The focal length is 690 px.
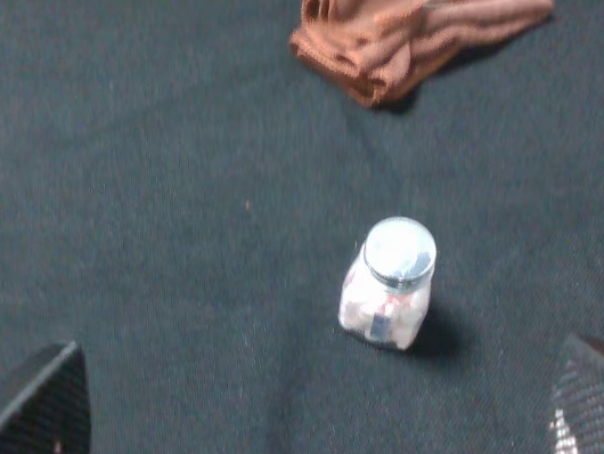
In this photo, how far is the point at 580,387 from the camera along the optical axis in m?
0.104

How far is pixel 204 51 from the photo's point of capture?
18.59 inches

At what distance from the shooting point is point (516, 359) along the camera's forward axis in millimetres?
116

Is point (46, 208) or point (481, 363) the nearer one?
point (481, 363)

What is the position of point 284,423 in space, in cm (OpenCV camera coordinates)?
(-0.9, 9.8, 34.6)

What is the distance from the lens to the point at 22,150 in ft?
1.402

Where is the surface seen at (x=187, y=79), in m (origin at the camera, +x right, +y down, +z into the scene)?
(-0.076, -0.098, 0.459)

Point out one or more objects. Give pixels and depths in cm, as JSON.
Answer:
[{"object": "jar", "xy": [386, 283], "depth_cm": 30.1}]

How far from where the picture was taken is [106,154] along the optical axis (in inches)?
16.80

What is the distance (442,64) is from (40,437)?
0.416m

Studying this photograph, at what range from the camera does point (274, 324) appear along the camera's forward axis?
373mm

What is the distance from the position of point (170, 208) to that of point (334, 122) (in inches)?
4.66

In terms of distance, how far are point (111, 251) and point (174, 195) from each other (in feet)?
0.164

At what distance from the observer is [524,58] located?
1.549 ft

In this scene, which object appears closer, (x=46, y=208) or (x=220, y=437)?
(x=220, y=437)

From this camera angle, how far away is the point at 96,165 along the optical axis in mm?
423

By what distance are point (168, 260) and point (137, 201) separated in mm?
45

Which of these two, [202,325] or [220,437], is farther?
[202,325]
